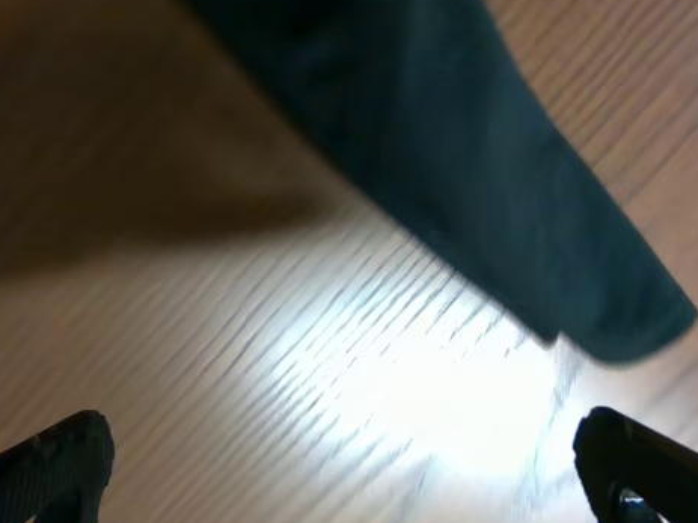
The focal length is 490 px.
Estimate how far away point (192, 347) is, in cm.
14.8
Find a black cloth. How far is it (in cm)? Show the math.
Pixel: (383, 65)
Endpoints: (380, 205), (522, 79)
Apparent span = √((522 − 380)² + (205 − 79)²) = 190 px
Physical span ≈ 5.9 cm
Depth = focal length × physical span ÷ apparent span = 490 × 5.9 ÷ 190 = 15.2 cm
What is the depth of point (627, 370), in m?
0.18
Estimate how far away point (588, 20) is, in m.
0.15
